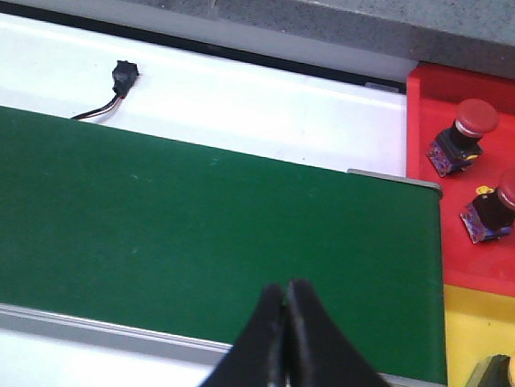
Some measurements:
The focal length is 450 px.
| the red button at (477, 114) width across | 3.5 cm |
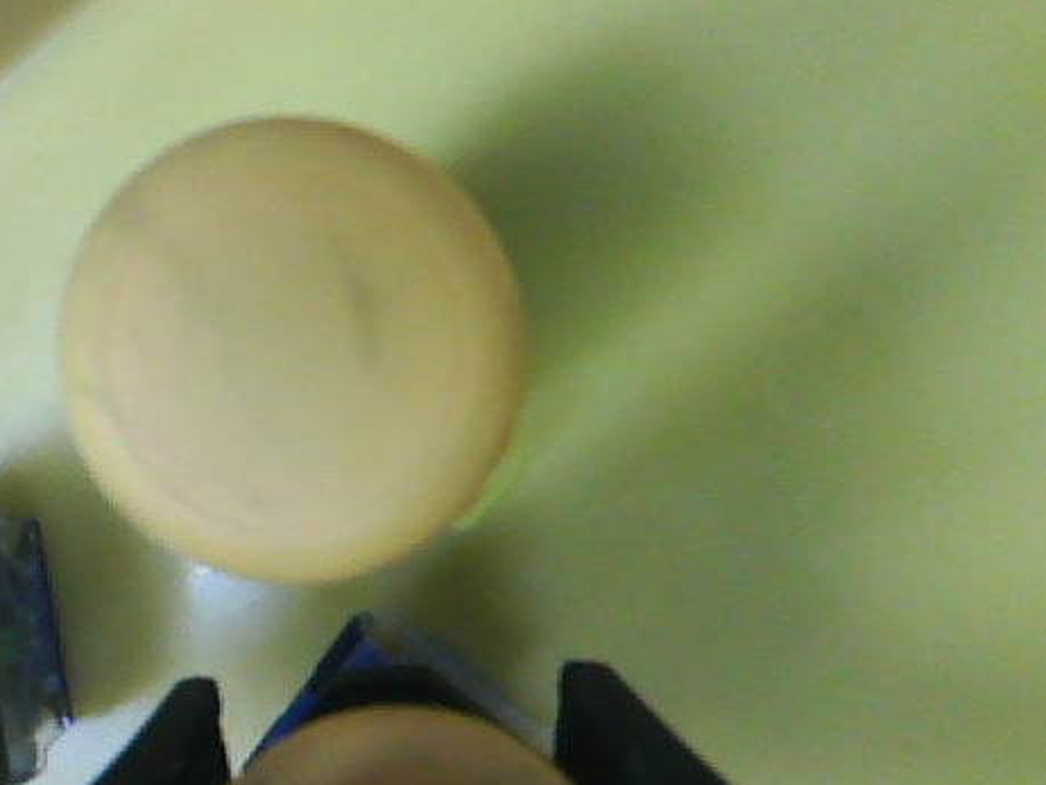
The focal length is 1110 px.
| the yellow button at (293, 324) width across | 3.8 cm |
